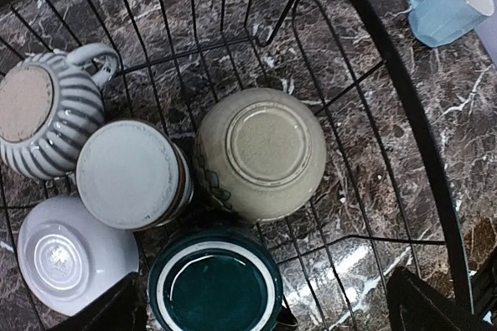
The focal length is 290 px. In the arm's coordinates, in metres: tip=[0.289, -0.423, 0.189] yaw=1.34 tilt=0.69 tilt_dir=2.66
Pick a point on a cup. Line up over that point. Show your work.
Cup: pixel (457, 2)
Where the gripper would land: (245, 260)
Offset right in the picture: about 0.242 m
Offset up in the picture: about 0.238 m
Picture right, in the arm's axes = (cos(yaw), sin(yaw)) = (cos(1.34), sin(1.34)) = (0.229, 0.973)
Picture up, in the arm's axes = (-sin(yaw), cos(yaw)) = (-0.973, 0.229)
Move = offset right * picture right + offset up * picture up = 0.242 * (0.229, 0.973) + 0.238 * (-0.973, 0.229) = (-0.176, 0.290) m
Target = tip + move = (0.289, -0.423) + (-0.176, 0.290) = (0.113, -0.133) m
Length of the move = sqrt((-0.176)^2 + 0.290^2) = 0.339 m
Lined up already (within 0.02 m)? 0.339 >= 0.02, so no
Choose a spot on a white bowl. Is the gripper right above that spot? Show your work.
White bowl: pixel (73, 257)
Where the gripper would land: (245, 260)
Offset right in the picture: about -0.120 m
Offset up in the picture: about -0.011 m
Picture right, in the arm's axes = (cos(yaw), sin(yaw)) = (cos(1.34), sin(1.34)) = (0.229, 0.973)
Picture up, in the arm's axes = (-sin(yaw), cos(yaw)) = (-0.973, 0.229)
Move = offset right * picture right + offset up * picture up = -0.120 * (0.229, 0.973) + (-0.011) * (-0.973, 0.229) = (-0.017, -0.119) m
Target = tip + move = (0.289, -0.423) + (-0.017, -0.119) = (0.272, -0.542) m
Length of the move = sqrt((-0.017)^2 + (-0.119)^2) = 0.120 m
Lined up (within 0.02 m)? 0.120 >= 0.02, so no
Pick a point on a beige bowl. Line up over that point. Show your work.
Beige bowl: pixel (260, 149)
Where the gripper would land: (245, 260)
Offset right in the picture: about 0.014 m
Offset up in the picture: about 0.068 m
Picture right, in the arm's axes = (cos(yaw), sin(yaw)) = (cos(1.34), sin(1.34)) = (0.229, 0.973)
Picture up, in the arm's axes = (-sin(yaw), cos(yaw)) = (-0.973, 0.229)
Move = offset right * picture right + offset up * picture up = 0.014 * (0.229, 0.973) + 0.068 * (-0.973, 0.229) = (-0.063, 0.029) m
Target = tip + move = (0.289, -0.423) + (-0.063, 0.029) = (0.226, -0.394) m
Length of the move = sqrt((-0.063)^2 + 0.029^2) = 0.069 m
Lined up already (within 0.02 m)? 0.069 >= 0.02, so no
